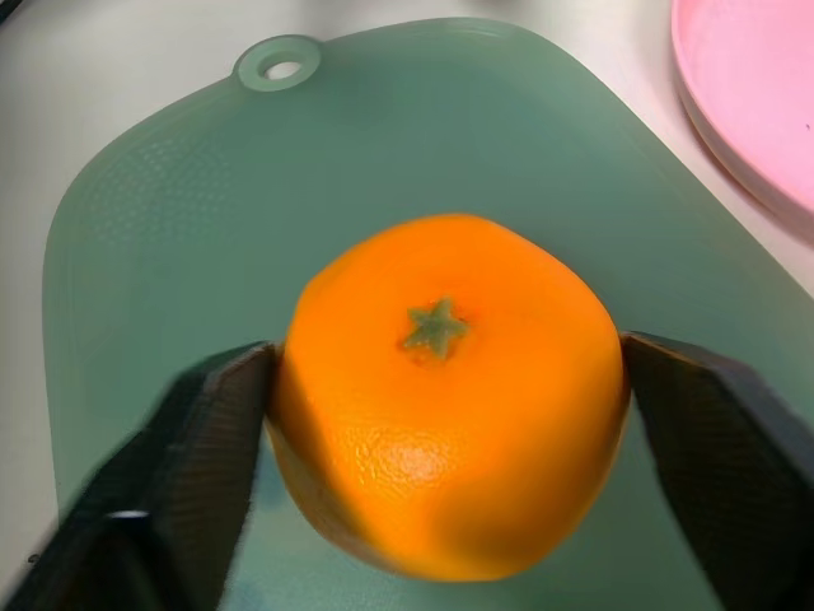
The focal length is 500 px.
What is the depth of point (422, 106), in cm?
17.8
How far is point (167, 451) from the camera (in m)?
0.061
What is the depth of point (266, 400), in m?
0.092
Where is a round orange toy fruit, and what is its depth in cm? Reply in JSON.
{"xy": [450, 404], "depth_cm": 7.6}
